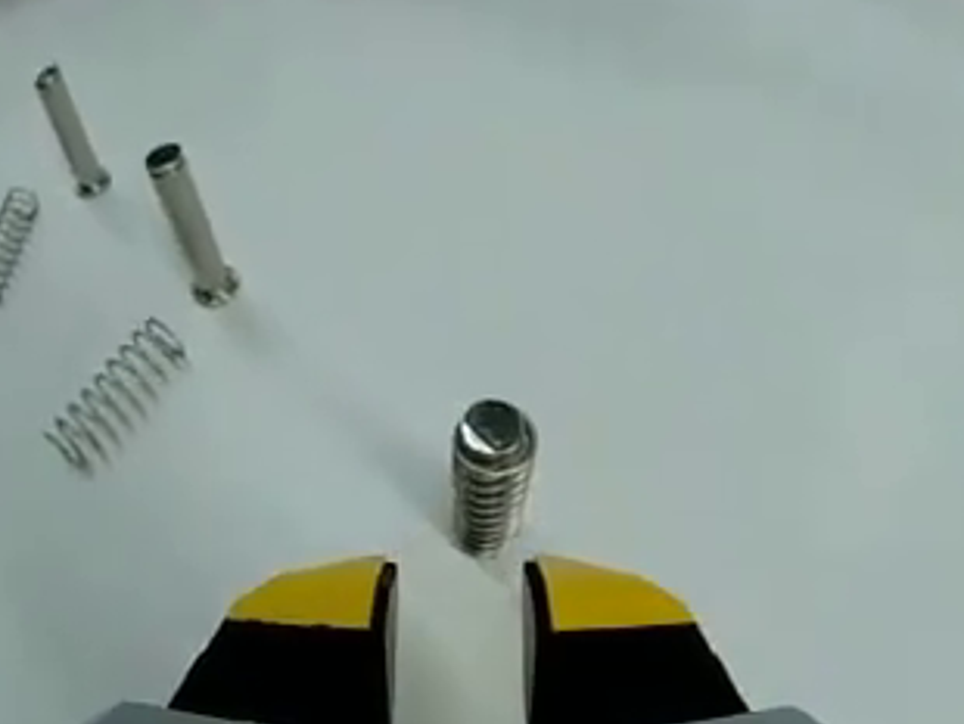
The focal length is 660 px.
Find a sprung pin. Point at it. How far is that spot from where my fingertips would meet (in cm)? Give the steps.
Where the fingertips would meet: pixel (456, 579), depth ≈ 12.5 cm
Sprung pin: pixel (495, 464), depth ≈ 11.8 cm
Ahead = object depth - fingertip depth = 11.8 - 12.5 = -0.7 cm
Right of the fingertips ≈ 0.7 cm
Down from the fingertips ≈ -2.7 cm
Distance = √(ahead² + right² + down²) = √((-0.7)² + 0.7² + (-2.7)²) = 2.9 cm
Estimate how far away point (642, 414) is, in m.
0.176
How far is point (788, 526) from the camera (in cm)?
15.0
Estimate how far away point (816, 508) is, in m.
0.152
